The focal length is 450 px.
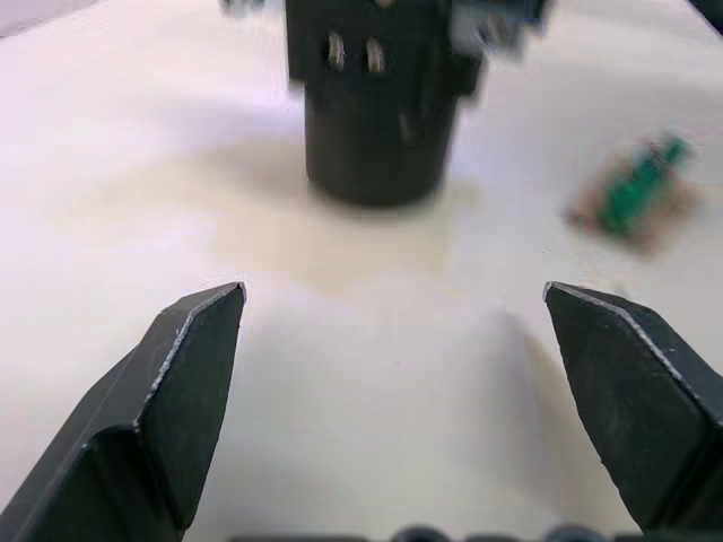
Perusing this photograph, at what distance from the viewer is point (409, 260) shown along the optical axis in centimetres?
13.0

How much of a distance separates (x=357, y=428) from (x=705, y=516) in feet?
0.19

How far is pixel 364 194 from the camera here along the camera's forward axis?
0.13 meters

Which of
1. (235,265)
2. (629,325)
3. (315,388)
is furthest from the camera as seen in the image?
(235,265)

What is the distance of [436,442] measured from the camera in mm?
92

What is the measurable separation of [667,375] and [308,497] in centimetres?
6.2

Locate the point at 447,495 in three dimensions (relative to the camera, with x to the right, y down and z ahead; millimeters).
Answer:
(16, 43, 84)

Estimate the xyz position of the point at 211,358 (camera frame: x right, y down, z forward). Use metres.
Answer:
(-0.027, 0.016, 0.079)

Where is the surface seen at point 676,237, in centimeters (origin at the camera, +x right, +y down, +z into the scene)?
(10.2, -1.0, 14.3)

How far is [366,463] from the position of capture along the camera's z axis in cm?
8.8

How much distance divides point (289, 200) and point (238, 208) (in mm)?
17

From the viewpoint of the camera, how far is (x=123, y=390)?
2.40 inches

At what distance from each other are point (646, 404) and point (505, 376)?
0.04m

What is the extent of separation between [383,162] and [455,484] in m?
0.08

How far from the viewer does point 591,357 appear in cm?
8.2

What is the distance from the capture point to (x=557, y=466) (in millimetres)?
88

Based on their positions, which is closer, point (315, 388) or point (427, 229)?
point (315, 388)

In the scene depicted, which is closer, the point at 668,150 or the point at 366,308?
the point at 366,308

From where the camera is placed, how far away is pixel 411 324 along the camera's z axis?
113 millimetres

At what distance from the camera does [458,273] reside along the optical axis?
5.01 inches

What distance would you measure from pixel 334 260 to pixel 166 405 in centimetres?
7.2

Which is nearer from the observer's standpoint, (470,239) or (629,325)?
(629,325)

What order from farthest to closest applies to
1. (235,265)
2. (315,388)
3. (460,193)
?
1. (460,193)
2. (235,265)
3. (315,388)
